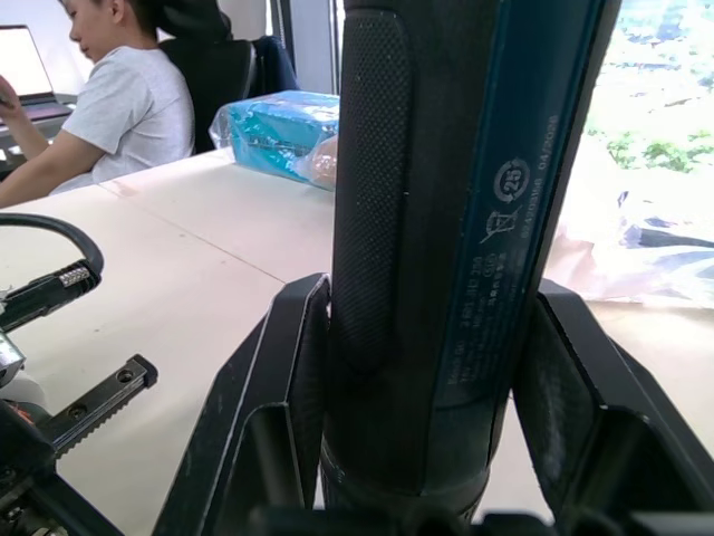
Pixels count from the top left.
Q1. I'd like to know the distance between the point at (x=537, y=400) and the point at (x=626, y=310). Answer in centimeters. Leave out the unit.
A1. 30.9

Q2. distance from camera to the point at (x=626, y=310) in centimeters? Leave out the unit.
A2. 32.7

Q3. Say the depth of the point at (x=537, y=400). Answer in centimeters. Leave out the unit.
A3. 7.3

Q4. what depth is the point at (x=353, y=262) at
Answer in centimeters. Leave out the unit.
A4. 7.0

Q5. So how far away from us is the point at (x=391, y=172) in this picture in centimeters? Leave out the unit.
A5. 6.2

